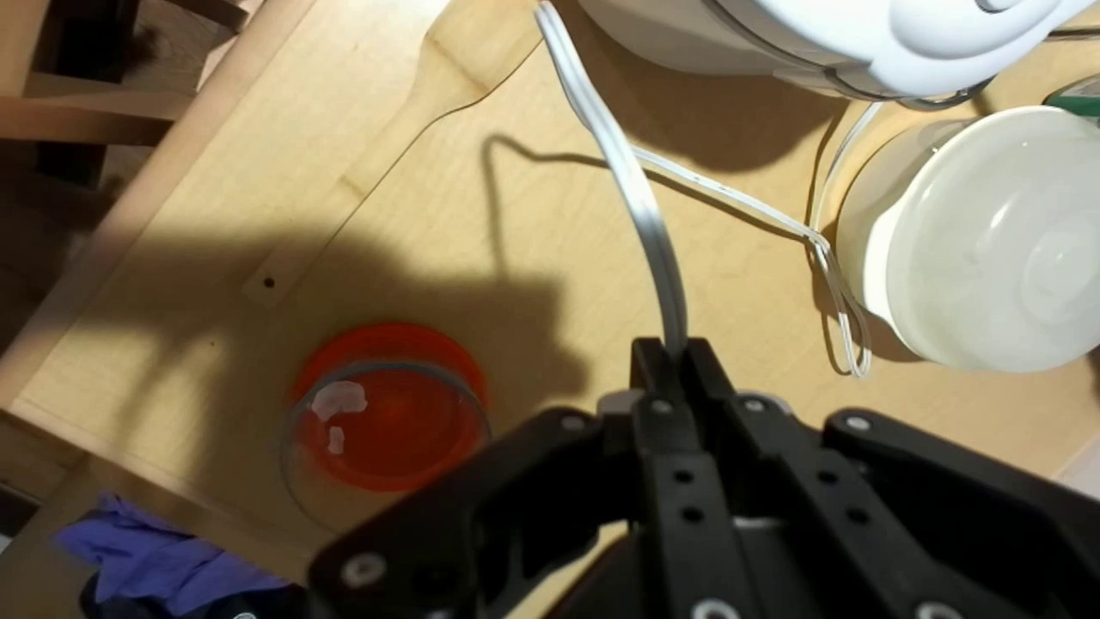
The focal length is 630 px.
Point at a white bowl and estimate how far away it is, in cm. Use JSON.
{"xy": [987, 241], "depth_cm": 45.7}
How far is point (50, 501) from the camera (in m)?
0.906
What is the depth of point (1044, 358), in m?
0.495
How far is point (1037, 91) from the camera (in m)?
0.577
